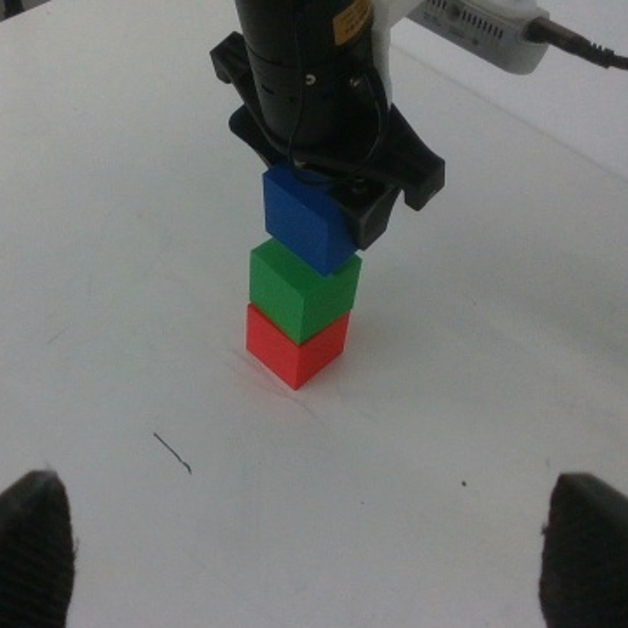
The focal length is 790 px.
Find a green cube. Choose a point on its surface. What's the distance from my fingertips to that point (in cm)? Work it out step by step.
Where the fingertips would meet: at (312, 522), depth ≈ 11.9 cm
Green cube: at (300, 297), depth ≈ 46.2 cm
Forward = object depth − fingertip depth = 46.2 − 11.9 = 34.3 cm
Right of the fingertips ≈ 1.2 cm
Down from the fingertips ≈ -4.0 cm
Total distance = √(forward² + right² + down²) = √(34.3² + 1.2² + (-4.0)²) = 34.6 cm
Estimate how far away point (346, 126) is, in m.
0.352
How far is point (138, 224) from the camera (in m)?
0.632
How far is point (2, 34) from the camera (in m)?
0.776
